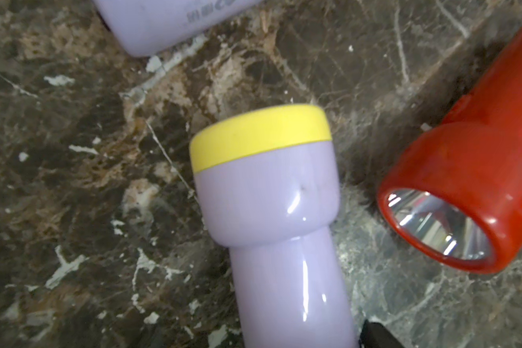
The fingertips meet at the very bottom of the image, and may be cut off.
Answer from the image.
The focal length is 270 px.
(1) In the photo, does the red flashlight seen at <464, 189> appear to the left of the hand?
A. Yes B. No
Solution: B
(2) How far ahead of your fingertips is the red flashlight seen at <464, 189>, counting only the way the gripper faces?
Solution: 9 mm
